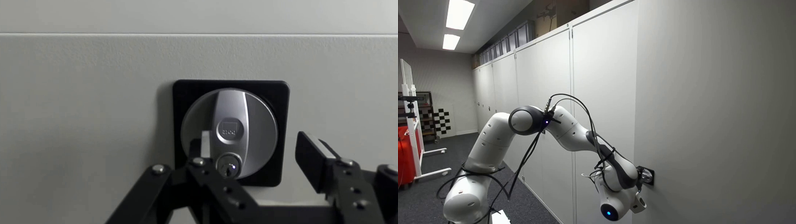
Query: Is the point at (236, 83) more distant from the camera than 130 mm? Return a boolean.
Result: true
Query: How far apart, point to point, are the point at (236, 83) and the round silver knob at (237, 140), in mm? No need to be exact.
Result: 46
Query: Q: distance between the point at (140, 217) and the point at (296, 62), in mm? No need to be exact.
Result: 170
